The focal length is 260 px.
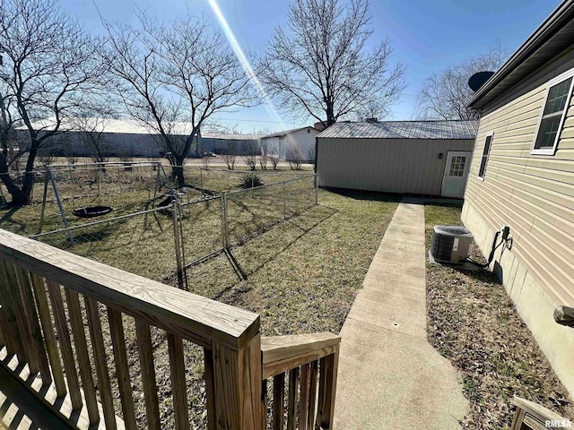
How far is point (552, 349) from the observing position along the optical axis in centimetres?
263

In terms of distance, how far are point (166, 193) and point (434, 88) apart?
89.0 feet

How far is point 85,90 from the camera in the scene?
9727mm

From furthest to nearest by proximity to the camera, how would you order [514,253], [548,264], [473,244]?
[473,244] > [514,253] > [548,264]

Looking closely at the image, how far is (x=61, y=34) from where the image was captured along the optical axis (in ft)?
28.5

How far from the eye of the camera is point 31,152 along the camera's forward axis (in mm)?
9352

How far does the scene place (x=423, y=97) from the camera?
26500 millimetres

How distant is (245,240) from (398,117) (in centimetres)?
2391

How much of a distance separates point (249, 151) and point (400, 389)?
3480 centimetres

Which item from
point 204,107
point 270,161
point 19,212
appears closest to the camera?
point 19,212

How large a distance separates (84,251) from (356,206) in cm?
812

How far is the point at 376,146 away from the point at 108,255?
1113 centimetres

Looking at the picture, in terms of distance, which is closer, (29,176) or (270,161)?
(29,176)

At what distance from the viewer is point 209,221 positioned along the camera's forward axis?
7531 millimetres

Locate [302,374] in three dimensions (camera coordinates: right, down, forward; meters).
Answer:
(0.08, 0.84, 1.37)

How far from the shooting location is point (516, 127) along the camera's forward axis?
15.8ft

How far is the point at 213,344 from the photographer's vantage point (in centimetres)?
69

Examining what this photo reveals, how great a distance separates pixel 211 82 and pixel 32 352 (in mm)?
14721

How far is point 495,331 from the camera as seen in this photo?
3152mm

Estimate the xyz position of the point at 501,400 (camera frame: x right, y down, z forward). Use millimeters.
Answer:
(1844, 1598, 2248)

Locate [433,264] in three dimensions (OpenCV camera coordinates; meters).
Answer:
(2.77, 0.94, 4.95)

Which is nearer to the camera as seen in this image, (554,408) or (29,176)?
(554,408)

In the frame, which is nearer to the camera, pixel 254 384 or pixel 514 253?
pixel 254 384
